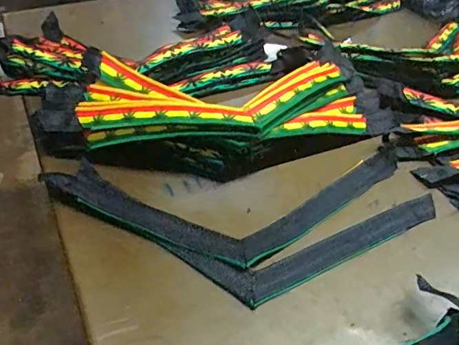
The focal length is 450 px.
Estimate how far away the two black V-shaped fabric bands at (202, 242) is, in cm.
40.7
